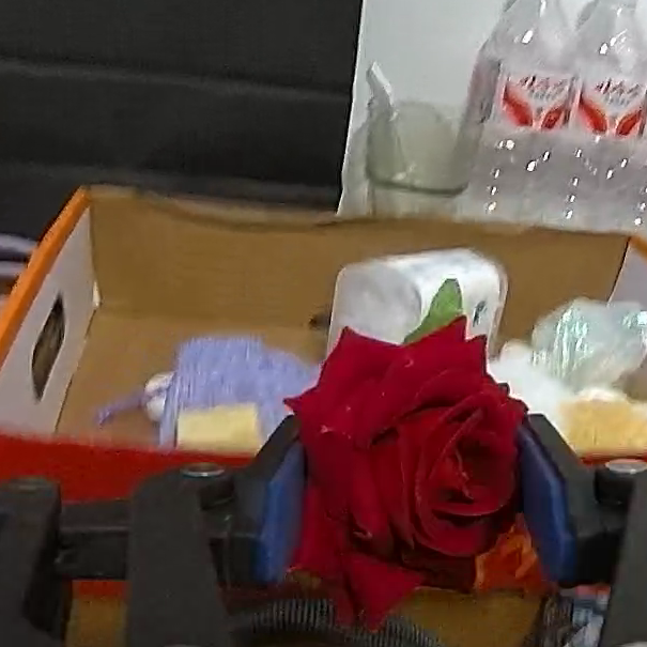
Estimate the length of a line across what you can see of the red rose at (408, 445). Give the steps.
True size ≈ 4.3 cm
Edges: (404, 346), (414, 588)
Size in pixels = √((414 − 404)² + (588 − 346)²) = 242 px
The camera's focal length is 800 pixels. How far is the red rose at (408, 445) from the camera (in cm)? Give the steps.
Distance from the camera = focal length × true size ÷ size in pixels = 800 × 4.3 ÷ 242 = 14.2 cm
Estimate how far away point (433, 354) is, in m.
0.14
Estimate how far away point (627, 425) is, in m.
0.29
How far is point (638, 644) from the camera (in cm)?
6.3
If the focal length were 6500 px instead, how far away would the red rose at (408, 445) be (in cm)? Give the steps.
Distance from the camera = focal length × true size ÷ size in pixels = 6500 × 4.3 ÷ 242 = 115.5 cm
